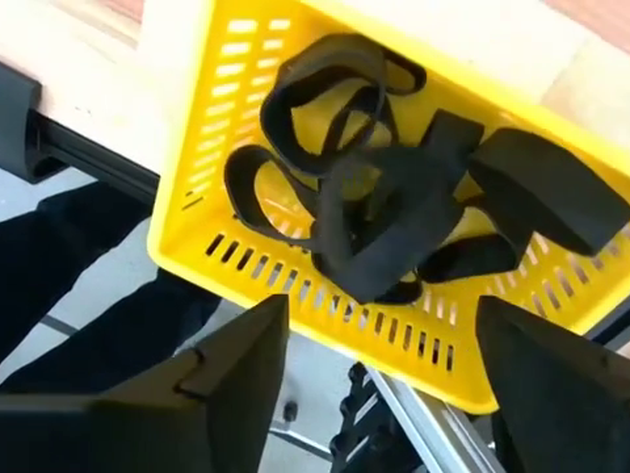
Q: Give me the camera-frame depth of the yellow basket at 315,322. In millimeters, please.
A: roughly 172 mm
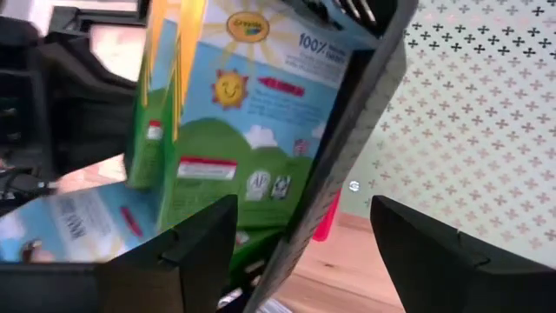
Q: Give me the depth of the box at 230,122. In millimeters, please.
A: roughly 107 mm
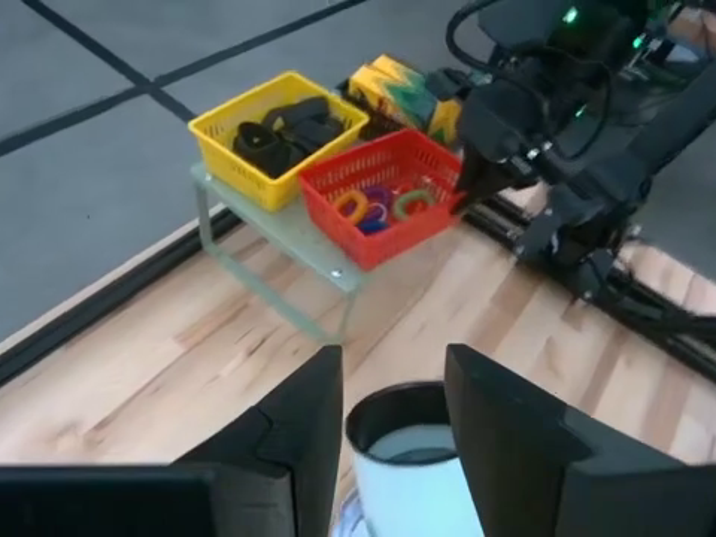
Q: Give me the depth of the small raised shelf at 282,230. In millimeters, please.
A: roughly 472 mm
